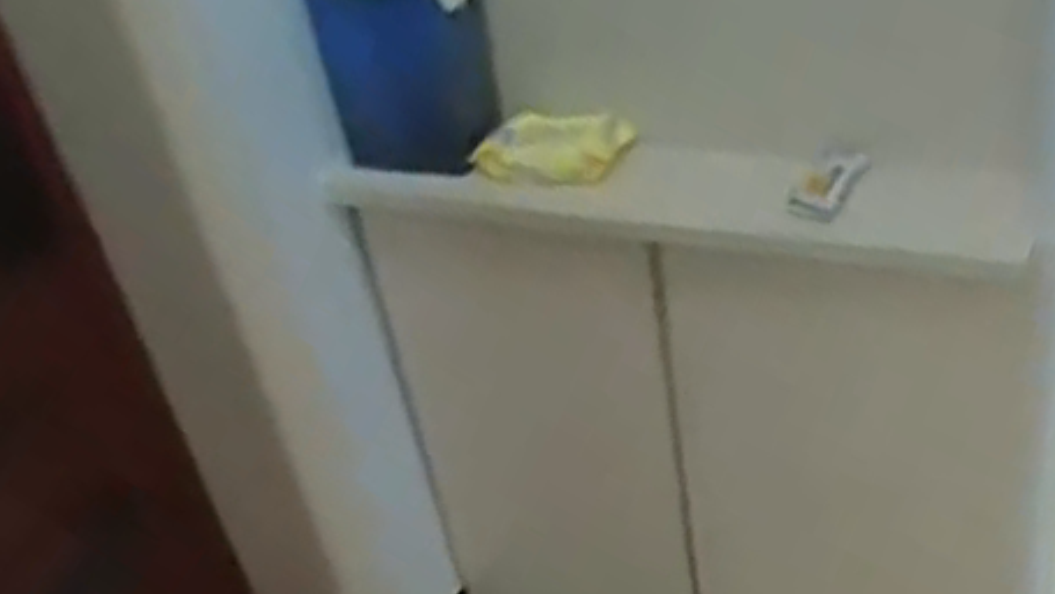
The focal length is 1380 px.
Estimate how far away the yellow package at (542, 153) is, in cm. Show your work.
Endpoints: (477, 145), (627, 150)
Physical size ≈ 17.1 cm
Size in pixels = sqrt((627 - 477)^2 + (150 - 145)^2) = 150 px
Distance = focal length * physical size / size in pixels = 1380 * 17.1 / 150 = 157.3 cm
